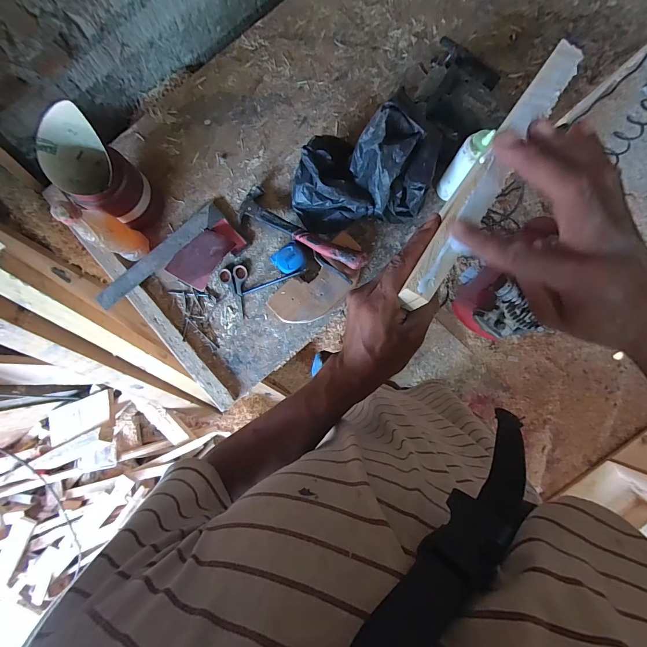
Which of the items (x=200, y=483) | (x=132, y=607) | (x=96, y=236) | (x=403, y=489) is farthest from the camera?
(x=96, y=236)

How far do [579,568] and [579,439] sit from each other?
5.214 ft

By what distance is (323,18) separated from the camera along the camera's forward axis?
0.713m

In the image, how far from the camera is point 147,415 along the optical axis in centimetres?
109.8

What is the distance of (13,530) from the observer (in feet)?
3.630

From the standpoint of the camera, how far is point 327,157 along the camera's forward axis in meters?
0.597

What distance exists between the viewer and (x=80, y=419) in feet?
3.815

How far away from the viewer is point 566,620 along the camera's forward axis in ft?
0.490

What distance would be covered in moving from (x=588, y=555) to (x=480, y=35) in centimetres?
92.9

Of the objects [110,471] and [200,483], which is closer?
[200,483]

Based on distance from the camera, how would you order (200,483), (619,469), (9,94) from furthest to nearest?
(619,469), (9,94), (200,483)

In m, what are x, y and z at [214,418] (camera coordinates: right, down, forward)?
(-0.412, 0.362, 1.254)

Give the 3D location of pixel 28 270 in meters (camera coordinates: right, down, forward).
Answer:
(-0.602, -0.108, 0.673)

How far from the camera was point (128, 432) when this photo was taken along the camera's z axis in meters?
1.190

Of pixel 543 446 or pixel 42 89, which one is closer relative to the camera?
pixel 42 89

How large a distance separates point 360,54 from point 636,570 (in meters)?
0.889

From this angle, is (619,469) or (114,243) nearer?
(114,243)

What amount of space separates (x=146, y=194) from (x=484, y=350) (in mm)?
1381

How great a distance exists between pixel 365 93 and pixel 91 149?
1.764ft

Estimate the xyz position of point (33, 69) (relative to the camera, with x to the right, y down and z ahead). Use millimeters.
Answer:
(-547, -479, 624)

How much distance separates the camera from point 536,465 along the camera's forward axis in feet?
4.608

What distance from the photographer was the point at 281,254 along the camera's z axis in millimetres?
646

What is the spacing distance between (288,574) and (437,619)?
0.230 ft
